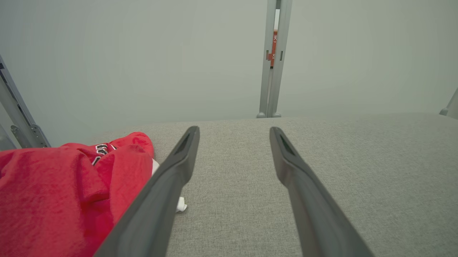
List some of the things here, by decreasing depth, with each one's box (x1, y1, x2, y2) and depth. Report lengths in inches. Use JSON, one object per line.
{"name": "gray metal post", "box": [257, 0, 277, 118], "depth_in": 23.9}
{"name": "gray metal post", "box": [267, 0, 292, 117], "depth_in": 23.3}
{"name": "red fleece cloth", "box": [0, 132, 154, 257], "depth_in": 5.5}

